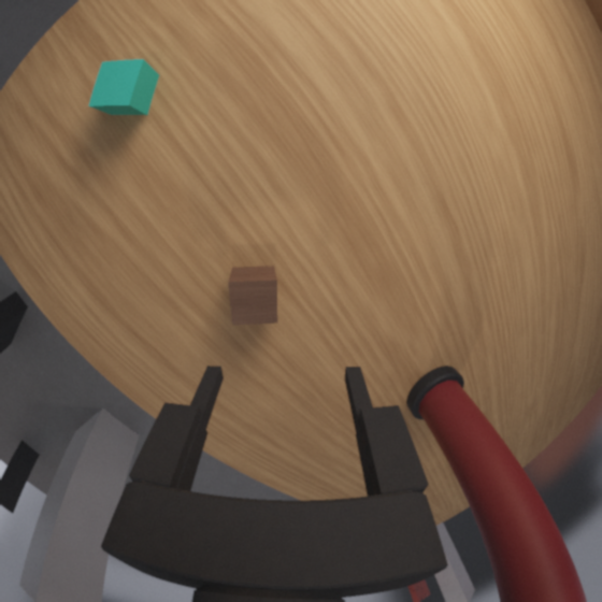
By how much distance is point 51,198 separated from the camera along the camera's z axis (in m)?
0.17

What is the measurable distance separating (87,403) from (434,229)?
195.3cm

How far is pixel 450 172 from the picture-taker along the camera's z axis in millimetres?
224

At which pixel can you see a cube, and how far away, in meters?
(124,87), 0.124 meters

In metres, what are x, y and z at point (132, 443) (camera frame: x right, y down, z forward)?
(-1.068, 0.904, 1.338)

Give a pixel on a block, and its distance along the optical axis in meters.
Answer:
[253,295], 0.208 meters

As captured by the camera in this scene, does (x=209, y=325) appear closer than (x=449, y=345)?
Yes

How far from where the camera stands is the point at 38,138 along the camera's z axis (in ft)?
0.47

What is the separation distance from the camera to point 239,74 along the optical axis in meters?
0.17

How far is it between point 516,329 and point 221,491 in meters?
2.37

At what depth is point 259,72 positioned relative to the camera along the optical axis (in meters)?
0.17

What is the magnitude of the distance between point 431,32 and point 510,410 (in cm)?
67.8

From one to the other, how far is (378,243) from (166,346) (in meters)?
0.24

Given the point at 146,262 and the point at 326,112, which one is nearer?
the point at 326,112

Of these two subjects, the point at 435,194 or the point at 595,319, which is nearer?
the point at 435,194

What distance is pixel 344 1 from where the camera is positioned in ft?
0.46

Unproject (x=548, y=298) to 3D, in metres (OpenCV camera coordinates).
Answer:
(0.418, -0.005, 0.326)

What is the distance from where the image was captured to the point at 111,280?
21.8 cm

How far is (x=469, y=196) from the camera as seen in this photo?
0.24 metres
